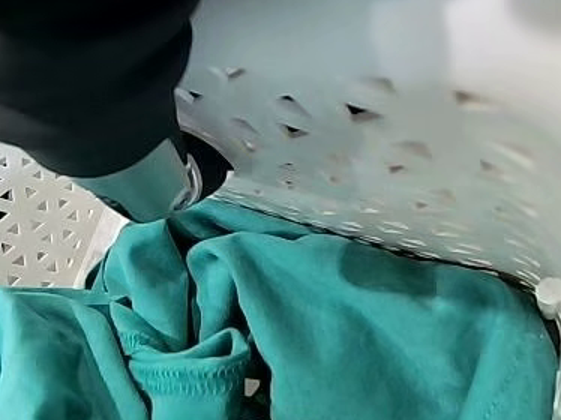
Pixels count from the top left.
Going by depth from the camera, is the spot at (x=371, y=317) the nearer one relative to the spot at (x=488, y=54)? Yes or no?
No
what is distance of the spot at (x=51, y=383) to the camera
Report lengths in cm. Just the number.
13.7
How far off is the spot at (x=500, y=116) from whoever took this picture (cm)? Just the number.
6.6
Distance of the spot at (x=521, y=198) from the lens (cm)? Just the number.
8.4
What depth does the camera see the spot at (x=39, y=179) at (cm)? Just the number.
23.2
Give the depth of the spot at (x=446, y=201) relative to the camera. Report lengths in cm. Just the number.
9.7
